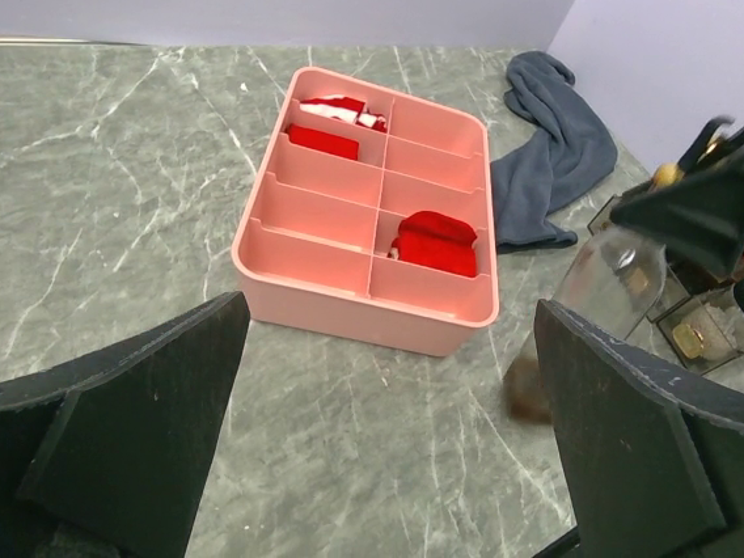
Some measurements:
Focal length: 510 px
| TCP lateral offset to the pink divided tray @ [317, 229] | left: 9.6 cm |
| depth of the bottle @ [614, 279] | 34.2 cm |
| gripper advance needed to reach the pink divided tray | 27.5 cm |
| the bottle @ [614, 279] offset from gripper (L/R) | right: 14.1 cm |
